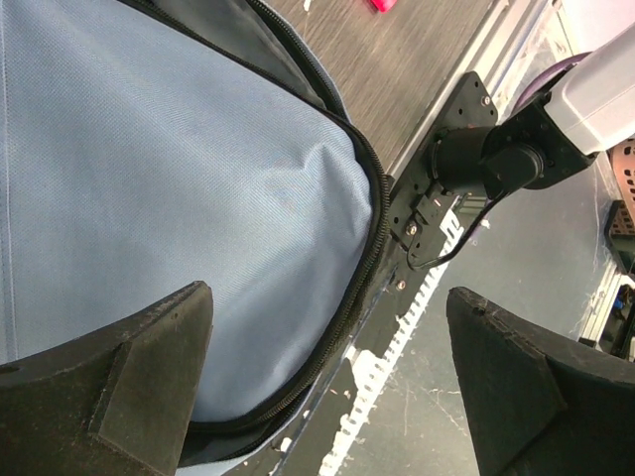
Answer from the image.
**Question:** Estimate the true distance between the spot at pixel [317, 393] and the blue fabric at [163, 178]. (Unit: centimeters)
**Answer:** 24.9 centimeters

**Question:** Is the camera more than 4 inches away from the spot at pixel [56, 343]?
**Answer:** yes

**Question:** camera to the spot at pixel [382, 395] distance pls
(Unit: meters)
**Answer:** 0.422 meters

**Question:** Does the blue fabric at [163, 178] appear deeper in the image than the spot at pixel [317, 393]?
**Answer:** no

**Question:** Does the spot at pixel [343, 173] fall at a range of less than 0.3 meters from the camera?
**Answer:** yes

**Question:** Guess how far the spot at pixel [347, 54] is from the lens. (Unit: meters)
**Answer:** 0.357 meters

